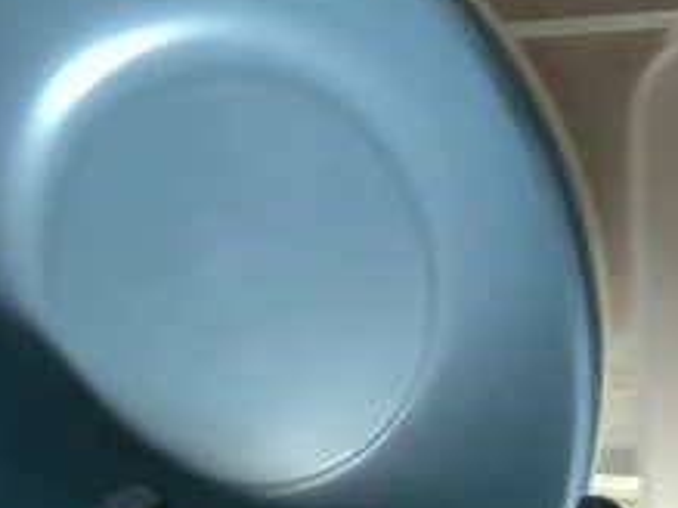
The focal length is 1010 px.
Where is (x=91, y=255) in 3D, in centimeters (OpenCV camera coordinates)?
(-5.4, 0.0, 22.0)

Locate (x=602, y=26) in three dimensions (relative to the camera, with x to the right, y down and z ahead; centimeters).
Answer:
(5.7, -5.0, 21.6)

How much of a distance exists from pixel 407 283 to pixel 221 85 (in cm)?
5.5

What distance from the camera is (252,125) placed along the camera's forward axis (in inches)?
8.02

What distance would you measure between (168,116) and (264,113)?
0.02 m

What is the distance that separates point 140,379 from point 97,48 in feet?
0.24

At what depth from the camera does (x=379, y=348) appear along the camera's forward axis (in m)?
0.20

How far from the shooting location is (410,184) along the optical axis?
0.19m

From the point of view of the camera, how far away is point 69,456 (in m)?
0.23

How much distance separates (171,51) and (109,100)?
0.02m

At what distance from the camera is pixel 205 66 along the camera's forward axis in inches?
7.97

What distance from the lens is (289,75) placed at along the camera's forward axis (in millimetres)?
197

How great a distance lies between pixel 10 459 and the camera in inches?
8.79

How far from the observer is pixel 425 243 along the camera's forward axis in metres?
0.19

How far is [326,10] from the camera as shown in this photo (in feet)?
0.61

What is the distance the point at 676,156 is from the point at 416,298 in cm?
6.7

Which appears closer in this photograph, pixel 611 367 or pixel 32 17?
pixel 32 17

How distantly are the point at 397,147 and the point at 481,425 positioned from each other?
5.4cm

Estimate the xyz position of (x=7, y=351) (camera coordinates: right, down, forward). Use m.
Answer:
(-0.073, 0.021, 0.225)
